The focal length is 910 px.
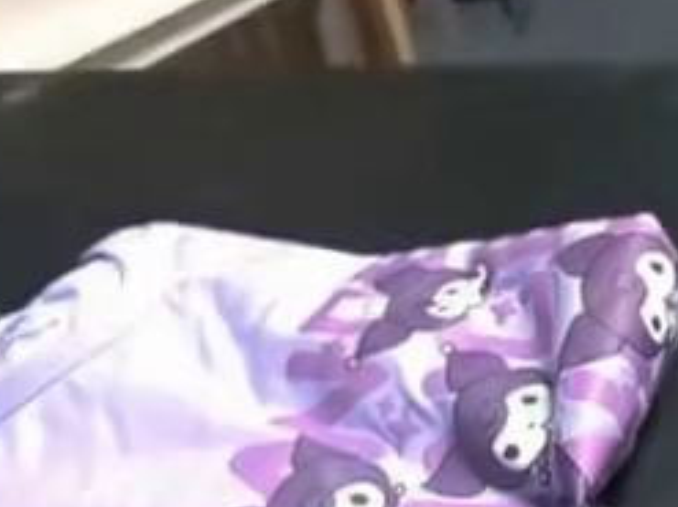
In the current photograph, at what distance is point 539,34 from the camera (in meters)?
3.180

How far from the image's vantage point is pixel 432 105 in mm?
536

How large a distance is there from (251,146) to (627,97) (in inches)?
8.66

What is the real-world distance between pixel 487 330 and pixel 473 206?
0.158m

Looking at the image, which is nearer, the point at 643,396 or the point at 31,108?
the point at 643,396

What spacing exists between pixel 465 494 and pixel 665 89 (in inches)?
11.86

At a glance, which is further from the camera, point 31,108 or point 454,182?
point 31,108

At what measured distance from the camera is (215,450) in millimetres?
267

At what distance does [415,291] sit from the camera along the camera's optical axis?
293 millimetres

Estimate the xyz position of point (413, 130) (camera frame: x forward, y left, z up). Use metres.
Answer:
(0.511, -0.043, 0.068)

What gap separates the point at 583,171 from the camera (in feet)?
1.359

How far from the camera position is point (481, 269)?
28.7 centimetres

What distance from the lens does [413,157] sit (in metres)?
0.482

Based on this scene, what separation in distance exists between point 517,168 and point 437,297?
169 millimetres

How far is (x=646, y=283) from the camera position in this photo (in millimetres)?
242

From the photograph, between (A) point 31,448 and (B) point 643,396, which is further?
(A) point 31,448

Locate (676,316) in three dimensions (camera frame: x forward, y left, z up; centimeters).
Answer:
(25.0, -9.8, -1.8)

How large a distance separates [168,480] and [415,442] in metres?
0.069

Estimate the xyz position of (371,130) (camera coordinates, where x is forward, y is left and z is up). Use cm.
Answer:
(52.7, -2.1, 7.0)

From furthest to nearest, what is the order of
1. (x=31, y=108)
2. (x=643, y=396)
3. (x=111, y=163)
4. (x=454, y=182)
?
1. (x=31, y=108)
2. (x=111, y=163)
3. (x=454, y=182)
4. (x=643, y=396)

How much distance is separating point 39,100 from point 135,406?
0.523m

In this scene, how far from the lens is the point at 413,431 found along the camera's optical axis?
0.819 feet

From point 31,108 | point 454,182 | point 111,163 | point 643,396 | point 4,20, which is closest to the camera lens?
point 643,396
